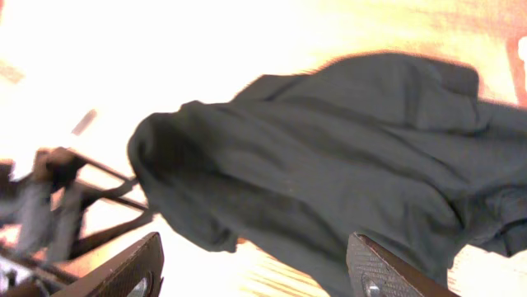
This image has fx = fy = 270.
the dark fabric at x=363, y=148 left-right offset - Right: 11 cm
gripper advance to level with the dark fabric at x=363, y=148 - 18 cm
